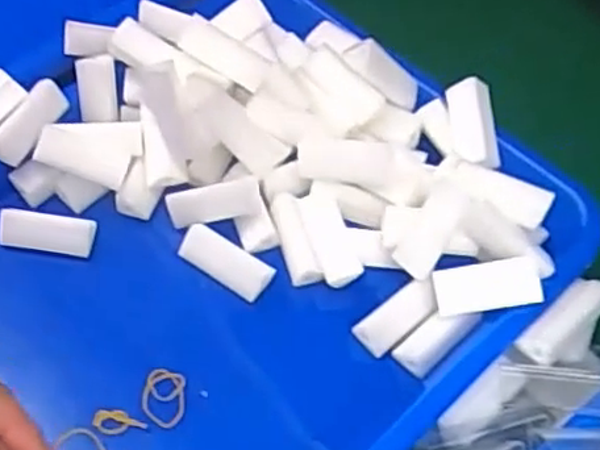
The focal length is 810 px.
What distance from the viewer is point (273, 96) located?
1.344 ft

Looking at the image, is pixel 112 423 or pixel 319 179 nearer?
pixel 112 423

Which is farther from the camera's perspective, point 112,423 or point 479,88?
point 479,88

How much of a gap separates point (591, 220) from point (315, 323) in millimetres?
142

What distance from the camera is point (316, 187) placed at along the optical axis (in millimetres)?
403

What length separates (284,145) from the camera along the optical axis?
413mm

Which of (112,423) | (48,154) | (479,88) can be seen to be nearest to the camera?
(112,423)

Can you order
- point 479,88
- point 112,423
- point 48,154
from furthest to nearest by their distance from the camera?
point 479,88, point 48,154, point 112,423

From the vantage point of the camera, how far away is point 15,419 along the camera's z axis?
0.858ft

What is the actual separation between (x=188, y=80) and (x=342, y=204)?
97mm

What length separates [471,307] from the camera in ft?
1.253

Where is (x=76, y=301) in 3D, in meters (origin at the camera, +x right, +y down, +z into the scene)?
(-0.110, 0.038, 0.392)

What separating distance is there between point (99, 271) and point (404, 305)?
0.150 meters

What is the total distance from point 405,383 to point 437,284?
1.89 inches

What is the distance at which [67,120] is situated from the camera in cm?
40.2

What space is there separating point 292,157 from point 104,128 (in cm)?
9.6

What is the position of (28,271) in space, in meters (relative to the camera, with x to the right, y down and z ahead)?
(-0.135, 0.023, 0.393)

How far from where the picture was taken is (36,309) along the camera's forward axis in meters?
0.389

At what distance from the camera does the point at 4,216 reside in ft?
1.282

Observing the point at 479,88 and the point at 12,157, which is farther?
the point at 479,88

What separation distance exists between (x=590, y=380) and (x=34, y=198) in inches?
10.81

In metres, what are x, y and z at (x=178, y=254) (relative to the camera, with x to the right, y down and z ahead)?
(-0.060, 0.015, 0.399)

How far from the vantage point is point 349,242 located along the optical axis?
1.325 feet
